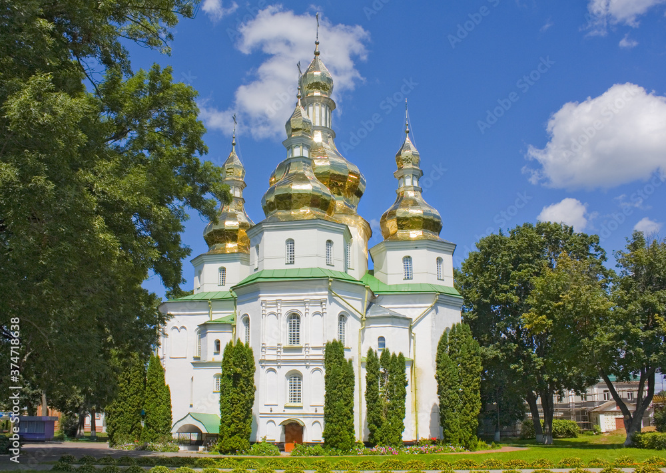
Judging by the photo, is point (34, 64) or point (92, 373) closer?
point (34, 64)

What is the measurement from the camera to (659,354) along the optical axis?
2714cm

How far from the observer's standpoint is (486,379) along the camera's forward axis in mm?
35969

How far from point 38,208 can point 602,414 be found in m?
47.5

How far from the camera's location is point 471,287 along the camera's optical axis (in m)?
37.8

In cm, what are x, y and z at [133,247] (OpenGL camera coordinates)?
(-477, -26, -1408)

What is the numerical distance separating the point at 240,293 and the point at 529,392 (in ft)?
63.3

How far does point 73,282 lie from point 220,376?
68.5ft

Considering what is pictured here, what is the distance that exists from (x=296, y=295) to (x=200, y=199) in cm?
1162

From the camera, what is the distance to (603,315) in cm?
2980

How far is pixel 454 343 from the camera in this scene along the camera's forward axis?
30.3 meters

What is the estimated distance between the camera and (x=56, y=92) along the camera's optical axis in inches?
538

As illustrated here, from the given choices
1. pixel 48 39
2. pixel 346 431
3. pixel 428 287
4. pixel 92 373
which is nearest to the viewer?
pixel 48 39

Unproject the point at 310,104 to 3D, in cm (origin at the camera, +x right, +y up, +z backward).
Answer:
(-156, 927, -4116)

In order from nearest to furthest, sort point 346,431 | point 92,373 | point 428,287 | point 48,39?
point 48,39 → point 92,373 → point 346,431 → point 428,287

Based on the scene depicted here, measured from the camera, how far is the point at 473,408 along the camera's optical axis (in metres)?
28.9

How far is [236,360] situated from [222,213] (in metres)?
14.2

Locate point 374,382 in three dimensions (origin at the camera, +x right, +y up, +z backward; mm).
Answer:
(1910, -6692, -26984)

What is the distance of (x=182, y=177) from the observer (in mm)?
17172

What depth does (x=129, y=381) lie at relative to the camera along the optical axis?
102 feet

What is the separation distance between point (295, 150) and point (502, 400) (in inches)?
856

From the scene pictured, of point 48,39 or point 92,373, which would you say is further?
point 92,373

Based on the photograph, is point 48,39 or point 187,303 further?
point 187,303
